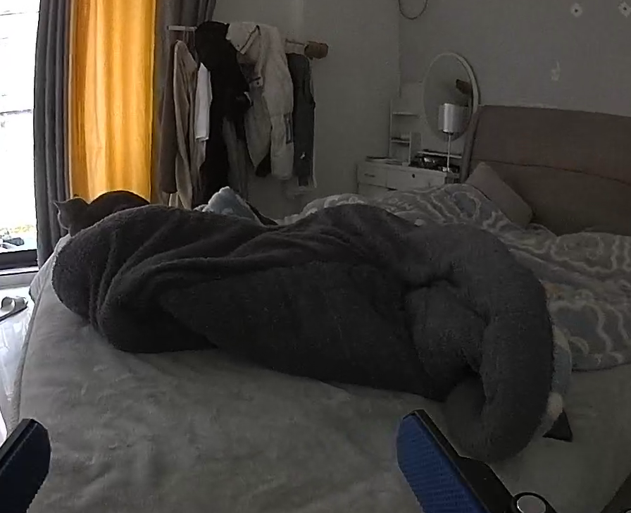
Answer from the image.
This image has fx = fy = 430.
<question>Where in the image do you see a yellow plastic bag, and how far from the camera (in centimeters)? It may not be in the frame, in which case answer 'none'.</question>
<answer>none</answer>
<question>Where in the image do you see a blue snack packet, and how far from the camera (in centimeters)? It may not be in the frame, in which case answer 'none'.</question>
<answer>none</answer>
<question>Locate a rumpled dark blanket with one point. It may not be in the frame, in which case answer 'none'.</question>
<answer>(294, 297)</answer>
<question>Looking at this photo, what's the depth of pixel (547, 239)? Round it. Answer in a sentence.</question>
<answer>The range from the camera to pixel (547, 239) is 154 cm.</answer>
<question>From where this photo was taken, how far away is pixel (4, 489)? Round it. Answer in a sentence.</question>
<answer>Pixel (4, 489) lies at roughly 6 cm from the camera.</answer>
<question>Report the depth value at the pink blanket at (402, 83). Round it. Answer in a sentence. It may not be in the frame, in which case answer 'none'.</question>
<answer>none</answer>
